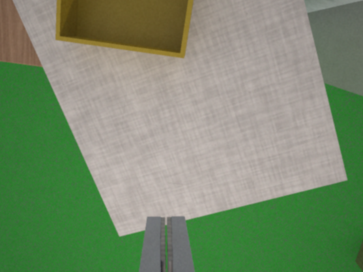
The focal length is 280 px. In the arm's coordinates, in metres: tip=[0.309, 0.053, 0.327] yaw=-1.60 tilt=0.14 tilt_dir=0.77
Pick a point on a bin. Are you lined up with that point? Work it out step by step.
Bin: pixel (126, 3)
Where the gripper would land: (185, 92)
Gap right in the image ≈ -0.088 m
Gap up in the image ≈ 0.133 m
Image right, in the arm's axes = (cos(yaw), sin(yaw)) = (cos(-1.60), sin(-1.60)) = (-0.029, -1.000)
Image up, in the arm's axes = (-sin(yaw), cos(yaw)) = (1.000, -0.029)
Move = gap right × image right + gap up × image up = -0.088 × (-0.029, -1.000) + 0.133 × (1.000, -0.029) = (0.136, 0.084) m
New position = tip + move = (0.309, 0.053) + (0.136, 0.084) = (0.445, 0.137) m
Length of the move = √(0.136² + 0.084²) = 0.160 m
Lined up (within 0.02 m)? 0.160 ≥ 0.02, so no
